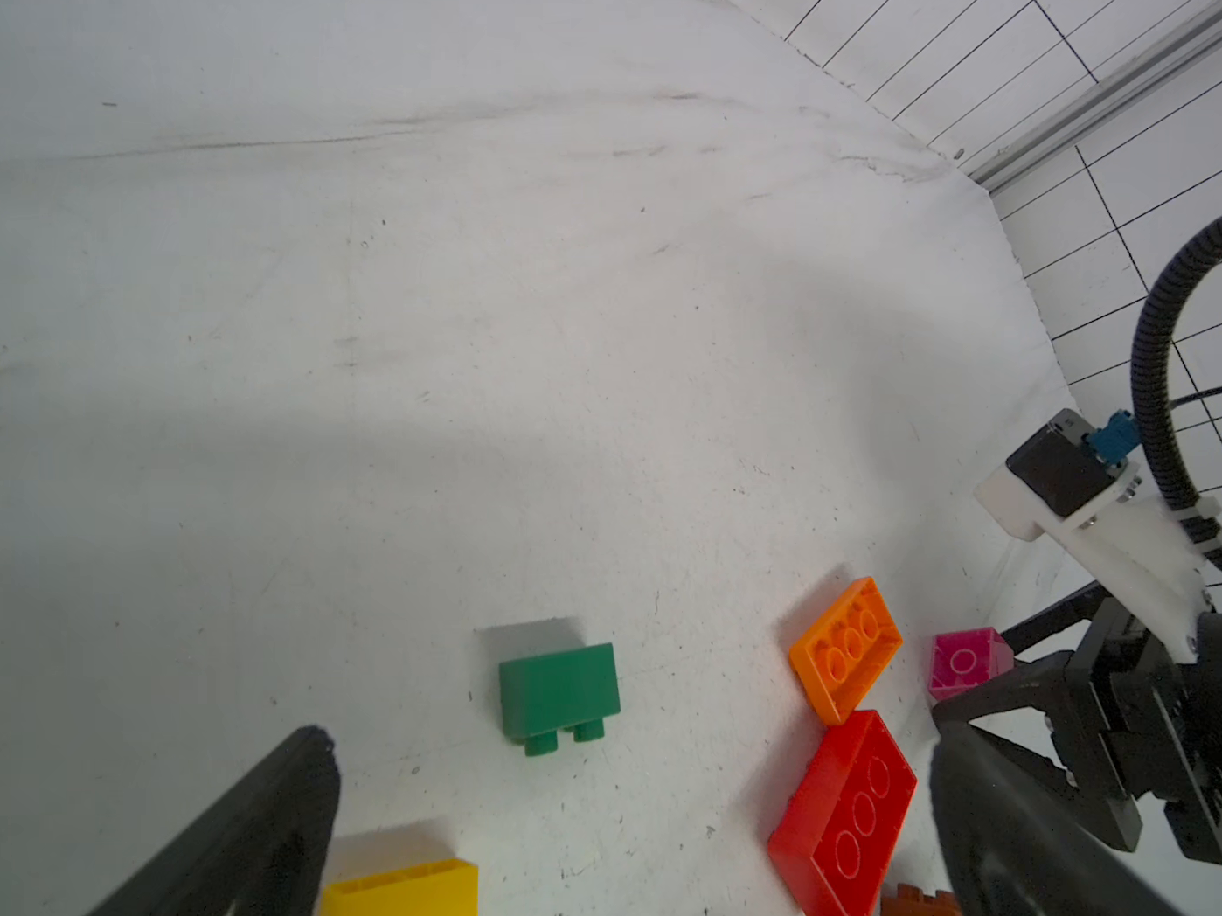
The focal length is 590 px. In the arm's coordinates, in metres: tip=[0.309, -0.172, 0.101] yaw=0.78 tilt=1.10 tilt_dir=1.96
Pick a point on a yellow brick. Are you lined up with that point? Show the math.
Yellow brick: at (415, 903)
Where the gripper would land, going straight down: (433, 757)
Gap right in the image ≈ -0.005 m
Gap up in the image ≈ -0.026 m
Image right, in the arm's axes = (cos(yaw), sin(yaw)) = (cos(0.78), sin(0.78)) = (0.711, 0.703)
Image up, in the arm's axes = (-sin(yaw), cos(yaw)) = (-0.703, 0.711)
Move = gap right × image right + gap up × image up = -0.005 × (0.711, 0.703) + (-0.026) × (-0.703, 0.711) = (0.015, -0.022) m
Goal = tip + move = (0.309, -0.172) + (0.015, -0.022) = (0.324, -0.194) m
Distance to move = √(0.015² + (-0.022)²) = 0.027 m
Lined up (within 0.02 m)? 0.027 ≥ 0.02, so no
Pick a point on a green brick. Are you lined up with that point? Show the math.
Green brick: at (555, 688)
Where the gripper would land, going straight down: (433, 757)
Gap right in the image ≈ 0.027 m
Gap up in the image ≈ 0.016 m
Image right, in the arm's axes = (cos(yaw), sin(yaw)) = (cos(0.78), sin(0.78)) = (0.711, 0.703)
Image up, in the arm's axes = (-sin(yaw), cos(yaw)) = (-0.703, 0.711)
Move = gap right × image right + gap up × image up = 0.027 × (0.711, 0.703) + 0.016 × (-0.703, 0.711) = (0.008, 0.030) m
Goal = tip + move = (0.309, -0.172) + (0.008, 0.030) = (0.317, -0.142) m
Distance to move = √(0.008² + 0.030²) = 0.031 m
Lined up (within 0.02 m)? 0.031 ≥ 0.02, so no
